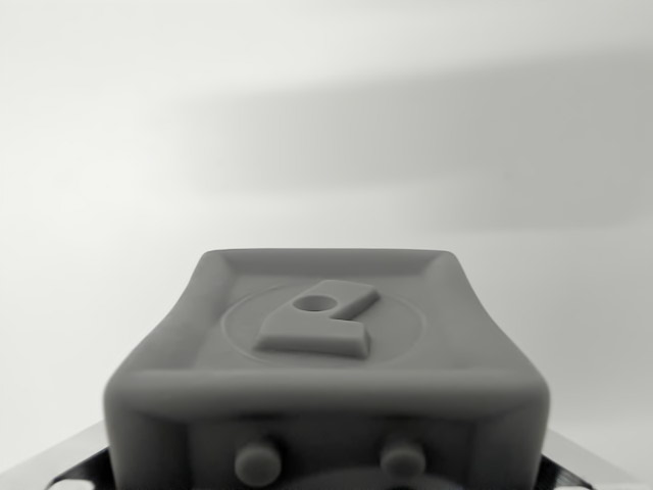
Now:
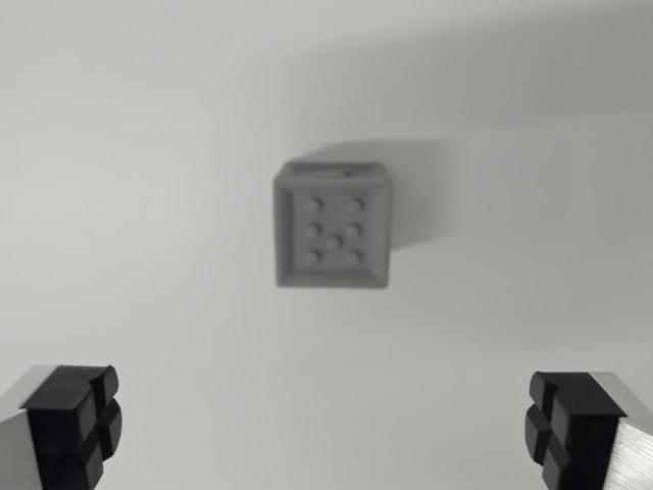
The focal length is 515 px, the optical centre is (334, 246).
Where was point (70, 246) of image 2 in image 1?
[300, 153]
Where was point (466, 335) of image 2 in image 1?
out of view
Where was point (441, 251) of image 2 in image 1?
out of view
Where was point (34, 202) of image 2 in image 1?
[263, 93]
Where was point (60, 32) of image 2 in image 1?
out of view
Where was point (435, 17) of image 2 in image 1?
out of view
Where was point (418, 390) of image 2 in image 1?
out of view
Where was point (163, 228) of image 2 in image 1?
[421, 133]
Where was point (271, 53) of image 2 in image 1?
out of view
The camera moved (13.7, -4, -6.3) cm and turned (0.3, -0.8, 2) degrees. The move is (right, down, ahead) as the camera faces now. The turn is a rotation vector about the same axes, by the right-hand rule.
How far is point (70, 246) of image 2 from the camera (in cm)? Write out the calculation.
In image 1: (300, 153)
Lens distortion: small
Without the rotation = (300, 153) rotated by (-0.3, 0.8, -2) degrees = (304, 157)
Shift in x = 304 - 70 = 234 px
Pixels from centre = 304 - 334 = -30 px
Depth = (focal length · move right - pixels from centre · move ahead) / shift = (515 · 13.7 - (-30) · (-6.3)) / 234 = (7055.5 - 189) / 234 = 6866.5 / 234 = 29.3 cm
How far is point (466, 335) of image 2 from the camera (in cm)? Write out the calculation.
In image 1: out of view, so can't triangulate
Depth by eye ≈ 31.1 cm
